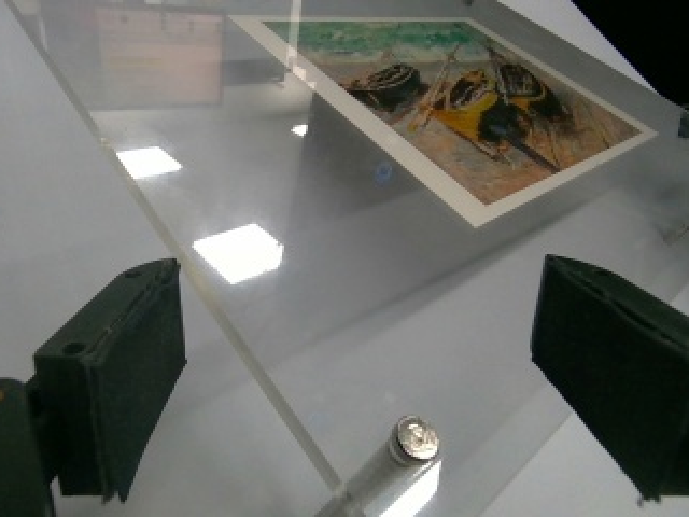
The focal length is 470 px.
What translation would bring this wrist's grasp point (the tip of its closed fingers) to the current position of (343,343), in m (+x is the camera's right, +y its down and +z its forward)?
(-0.001, 0.021, 0.045)

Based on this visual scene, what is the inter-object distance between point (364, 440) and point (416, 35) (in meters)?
0.192

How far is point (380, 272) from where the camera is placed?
18.4 centimetres

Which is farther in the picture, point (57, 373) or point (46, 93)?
point (46, 93)

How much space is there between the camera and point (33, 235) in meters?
0.129

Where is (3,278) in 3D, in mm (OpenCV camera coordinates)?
(-93, 6, 120)

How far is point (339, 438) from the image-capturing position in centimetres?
13.4

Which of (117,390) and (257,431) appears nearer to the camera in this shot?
(117,390)

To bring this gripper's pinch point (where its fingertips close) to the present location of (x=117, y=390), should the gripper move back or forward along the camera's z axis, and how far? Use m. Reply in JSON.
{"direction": "back", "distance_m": 0.051}

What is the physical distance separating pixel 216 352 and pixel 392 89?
11.7 centimetres

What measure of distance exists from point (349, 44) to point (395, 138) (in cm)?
7.2

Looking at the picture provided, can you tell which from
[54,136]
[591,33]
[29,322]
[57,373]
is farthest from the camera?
[591,33]

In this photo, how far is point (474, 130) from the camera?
17.7cm

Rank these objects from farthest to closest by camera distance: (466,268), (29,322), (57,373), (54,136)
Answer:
1. (466,268)
2. (54,136)
3. (29,322)
4. (57,373)

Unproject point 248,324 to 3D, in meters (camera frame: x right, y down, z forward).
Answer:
(-0.030, 0.020, 0.141)

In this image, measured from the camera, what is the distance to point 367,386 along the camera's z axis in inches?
6.03

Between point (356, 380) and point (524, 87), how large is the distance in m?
0.165

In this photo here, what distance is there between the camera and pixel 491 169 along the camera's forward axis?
0.161 meters

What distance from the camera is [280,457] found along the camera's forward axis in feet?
0.436

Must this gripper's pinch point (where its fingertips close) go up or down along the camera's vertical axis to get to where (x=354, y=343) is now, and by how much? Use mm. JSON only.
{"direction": "down", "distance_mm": 22}

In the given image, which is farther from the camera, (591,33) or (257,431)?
(591,33)

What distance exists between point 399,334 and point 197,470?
84mm

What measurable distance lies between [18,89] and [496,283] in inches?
7.90

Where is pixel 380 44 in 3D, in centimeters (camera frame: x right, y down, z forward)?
(1.5, -9.5, 21.0)

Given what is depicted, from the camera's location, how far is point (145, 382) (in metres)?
0.071

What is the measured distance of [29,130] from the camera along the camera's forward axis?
0.144 m

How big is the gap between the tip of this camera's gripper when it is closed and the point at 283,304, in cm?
4.5
